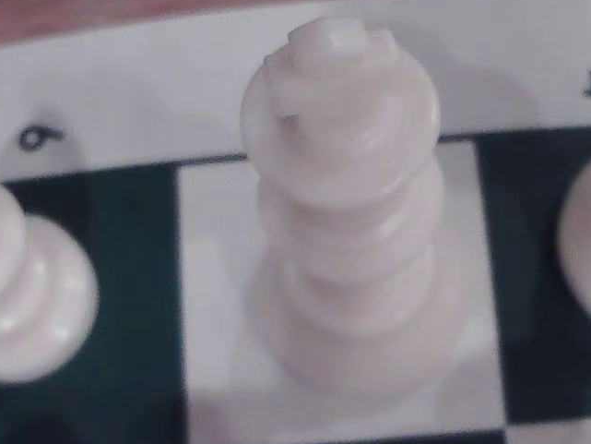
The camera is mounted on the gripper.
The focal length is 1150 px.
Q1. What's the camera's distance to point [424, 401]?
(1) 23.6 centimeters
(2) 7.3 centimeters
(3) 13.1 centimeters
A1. 3

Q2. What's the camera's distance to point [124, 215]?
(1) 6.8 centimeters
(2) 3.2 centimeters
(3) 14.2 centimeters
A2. 3

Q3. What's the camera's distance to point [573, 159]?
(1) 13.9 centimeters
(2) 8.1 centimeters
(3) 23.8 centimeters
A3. 1

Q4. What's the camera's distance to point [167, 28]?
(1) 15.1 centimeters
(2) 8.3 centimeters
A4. 1

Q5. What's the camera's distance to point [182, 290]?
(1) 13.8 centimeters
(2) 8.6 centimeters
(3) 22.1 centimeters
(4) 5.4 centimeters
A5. 1

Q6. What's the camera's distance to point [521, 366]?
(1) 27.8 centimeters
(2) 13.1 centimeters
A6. 2

